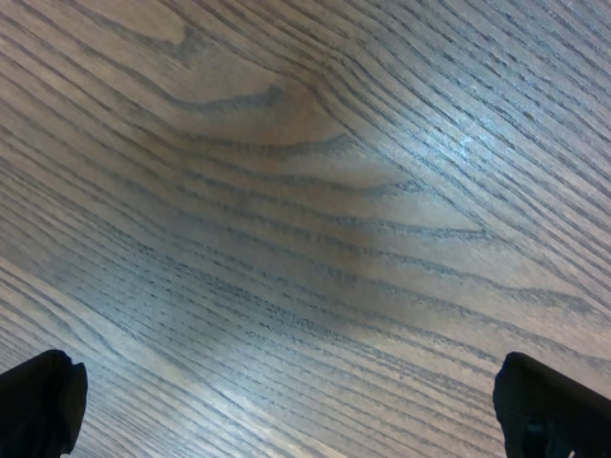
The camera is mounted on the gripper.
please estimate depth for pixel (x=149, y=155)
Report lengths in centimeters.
15.7 centimeters
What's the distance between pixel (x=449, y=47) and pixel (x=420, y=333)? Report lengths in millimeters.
111 millimeters
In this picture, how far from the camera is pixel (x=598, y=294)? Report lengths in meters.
0.171 meters
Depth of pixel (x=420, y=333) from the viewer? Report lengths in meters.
0.176 meters
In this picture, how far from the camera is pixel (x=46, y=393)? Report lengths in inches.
3.3 inches
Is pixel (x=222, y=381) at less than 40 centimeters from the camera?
yes
